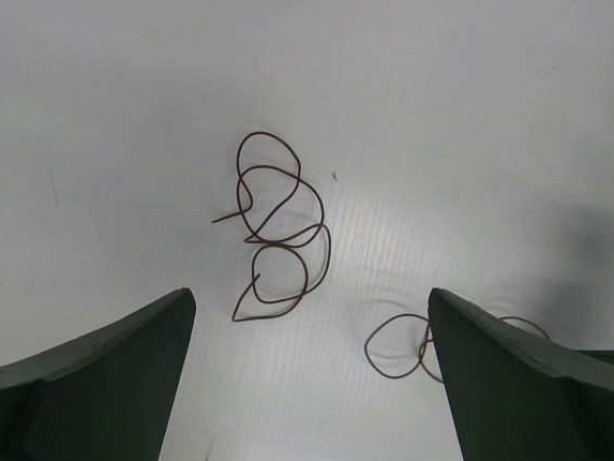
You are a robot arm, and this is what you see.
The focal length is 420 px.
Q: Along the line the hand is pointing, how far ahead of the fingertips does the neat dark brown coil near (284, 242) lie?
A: Roughly 0.115 m
